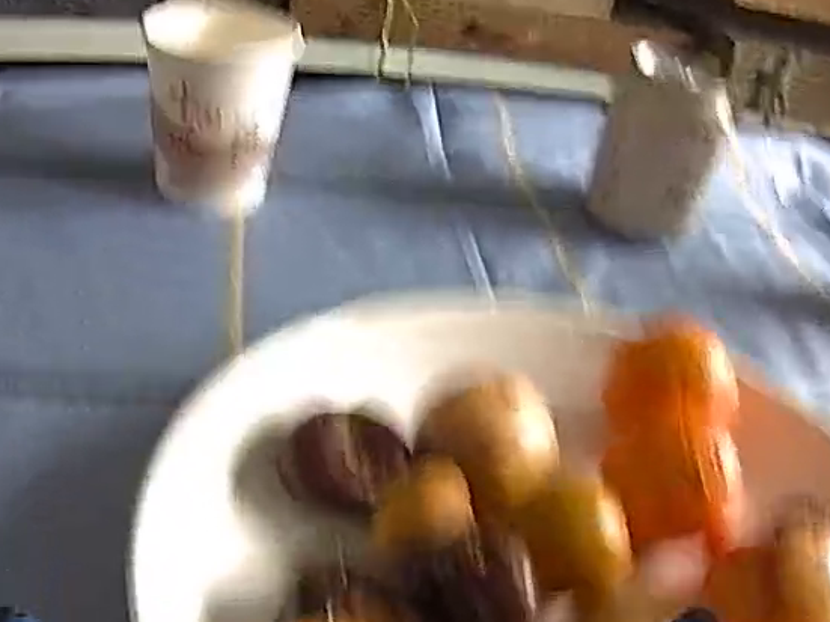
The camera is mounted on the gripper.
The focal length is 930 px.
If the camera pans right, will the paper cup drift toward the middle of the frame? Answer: No.
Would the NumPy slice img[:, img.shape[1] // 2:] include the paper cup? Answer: No.
